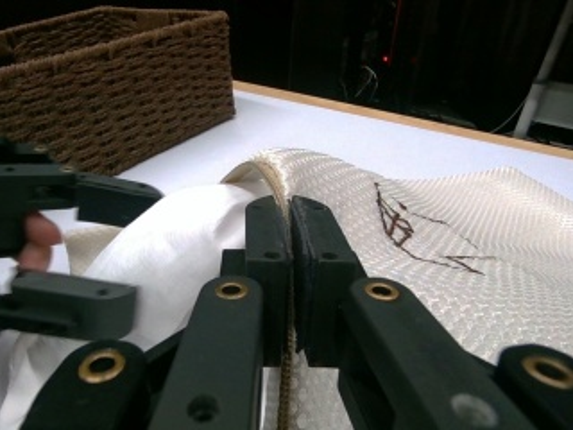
Locate the basket and estimate the distance from the camera (millimetres). It may not be in the frame, in which case answer "not visible".
Answer:
77,81, 324 mm
Ranking pixel 441,203 and pixel 337,85 by distance from the camera, which comes out farther?
Answer:
pixel 337,85
What distance is pixel 557,135 from the camera at (millimetres)? Digits only.
Answer:
1483
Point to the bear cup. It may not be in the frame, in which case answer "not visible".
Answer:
not visible
Give the pixel coordinates of the cloth. It may not be in the frame, in which case answer "not visible".
Answer:
167,242
